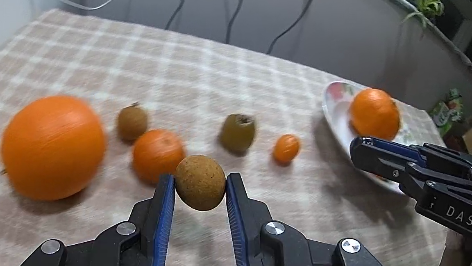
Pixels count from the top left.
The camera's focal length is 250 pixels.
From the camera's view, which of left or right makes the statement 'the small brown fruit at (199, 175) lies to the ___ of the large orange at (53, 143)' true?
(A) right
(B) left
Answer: A
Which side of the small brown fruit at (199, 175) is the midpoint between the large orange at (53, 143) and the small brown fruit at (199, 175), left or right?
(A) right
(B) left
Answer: B
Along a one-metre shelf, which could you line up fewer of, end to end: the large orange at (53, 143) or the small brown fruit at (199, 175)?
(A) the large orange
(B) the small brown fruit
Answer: A
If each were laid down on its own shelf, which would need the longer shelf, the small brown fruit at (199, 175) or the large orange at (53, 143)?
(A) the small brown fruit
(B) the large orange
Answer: B
